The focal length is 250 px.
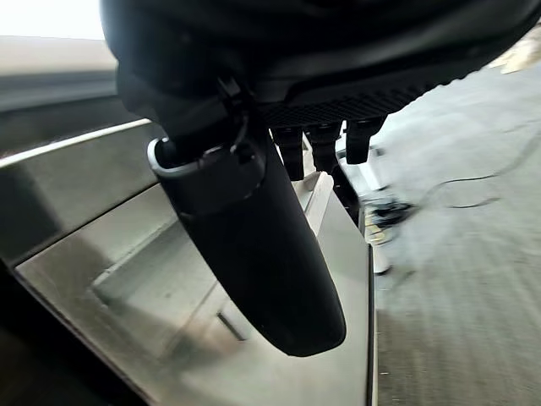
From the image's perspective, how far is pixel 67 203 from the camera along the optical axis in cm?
8.7

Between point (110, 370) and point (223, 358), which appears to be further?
point (223, 358)

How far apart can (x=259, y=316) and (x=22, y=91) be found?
225 mm

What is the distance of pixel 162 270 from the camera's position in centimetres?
10.4

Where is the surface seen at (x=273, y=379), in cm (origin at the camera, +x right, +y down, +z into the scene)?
(0.2, 11.4, 17.6)

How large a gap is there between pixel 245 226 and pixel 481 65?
0.211 ft

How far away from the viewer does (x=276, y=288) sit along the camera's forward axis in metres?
0.081

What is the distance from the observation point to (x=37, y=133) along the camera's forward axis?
0.170 metres

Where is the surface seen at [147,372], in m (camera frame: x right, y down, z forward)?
(-0.042, 0.054, 0.087)

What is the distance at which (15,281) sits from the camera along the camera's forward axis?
72 millimetres

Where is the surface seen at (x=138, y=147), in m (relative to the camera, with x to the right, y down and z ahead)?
(-0.058, -0.029, 0.112)

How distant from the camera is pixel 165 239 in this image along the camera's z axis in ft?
0.358

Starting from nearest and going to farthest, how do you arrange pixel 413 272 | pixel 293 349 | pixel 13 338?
1. pixel 13 338
2. pixel 293 349
3. pixel 413 272

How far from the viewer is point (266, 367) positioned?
0.175m

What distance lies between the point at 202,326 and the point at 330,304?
5.6cm

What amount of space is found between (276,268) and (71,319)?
0.064 meters

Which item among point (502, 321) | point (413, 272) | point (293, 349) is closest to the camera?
point (293, 349)

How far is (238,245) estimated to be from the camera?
0.071 meters

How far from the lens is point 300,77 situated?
5.5cm

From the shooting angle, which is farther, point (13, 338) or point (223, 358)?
point (223, 358)

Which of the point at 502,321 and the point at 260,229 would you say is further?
the point at 502,321

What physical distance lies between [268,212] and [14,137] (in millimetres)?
191
